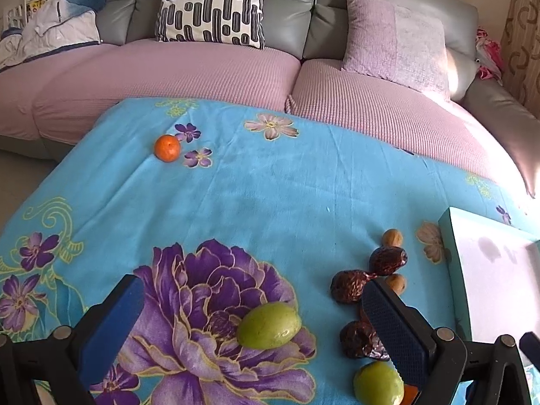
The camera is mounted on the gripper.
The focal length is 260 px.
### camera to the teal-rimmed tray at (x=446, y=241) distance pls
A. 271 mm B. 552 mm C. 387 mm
A. 271 mm

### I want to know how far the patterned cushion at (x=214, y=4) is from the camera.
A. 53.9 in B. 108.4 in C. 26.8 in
C. 26.8 in

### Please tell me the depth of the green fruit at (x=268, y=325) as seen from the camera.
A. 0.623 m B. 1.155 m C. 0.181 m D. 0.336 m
C. 0.181 m

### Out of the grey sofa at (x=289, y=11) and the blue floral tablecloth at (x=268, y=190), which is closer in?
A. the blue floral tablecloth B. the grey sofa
A. the blue floral tablecloth

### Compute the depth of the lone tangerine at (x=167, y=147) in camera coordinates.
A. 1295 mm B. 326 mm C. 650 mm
B. 326 mm

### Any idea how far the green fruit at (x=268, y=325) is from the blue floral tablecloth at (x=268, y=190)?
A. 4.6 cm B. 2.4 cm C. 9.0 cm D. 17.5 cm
D. 17.5 cm

